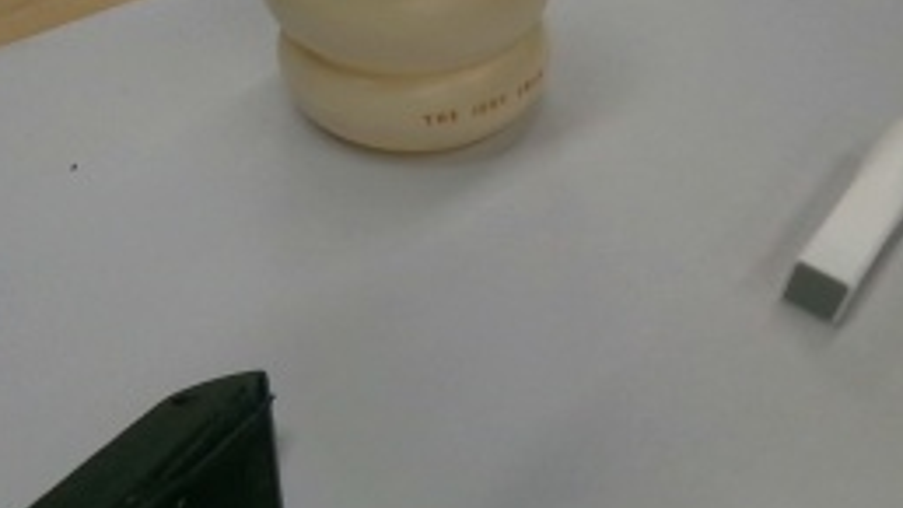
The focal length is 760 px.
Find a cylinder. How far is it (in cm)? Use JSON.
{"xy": [869, 218], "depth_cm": 24.3}
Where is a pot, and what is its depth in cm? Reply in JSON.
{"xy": [404, 36], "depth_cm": 23.9}
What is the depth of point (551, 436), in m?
0.21
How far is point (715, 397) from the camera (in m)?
0.22
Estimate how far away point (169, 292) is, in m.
0.24
